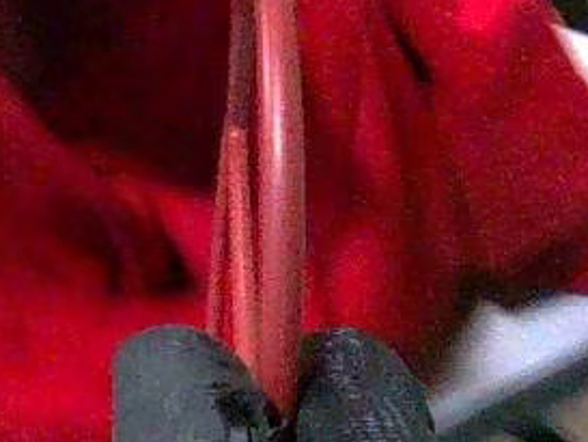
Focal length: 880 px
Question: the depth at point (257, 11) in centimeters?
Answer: 10.2

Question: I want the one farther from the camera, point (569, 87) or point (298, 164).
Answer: point (569, 87)

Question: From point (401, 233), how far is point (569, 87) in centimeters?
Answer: 5.5

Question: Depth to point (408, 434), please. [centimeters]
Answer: 7.3

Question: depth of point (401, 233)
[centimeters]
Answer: 22.3

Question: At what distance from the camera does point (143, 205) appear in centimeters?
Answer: 24.5

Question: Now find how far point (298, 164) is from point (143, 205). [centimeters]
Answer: 16.2

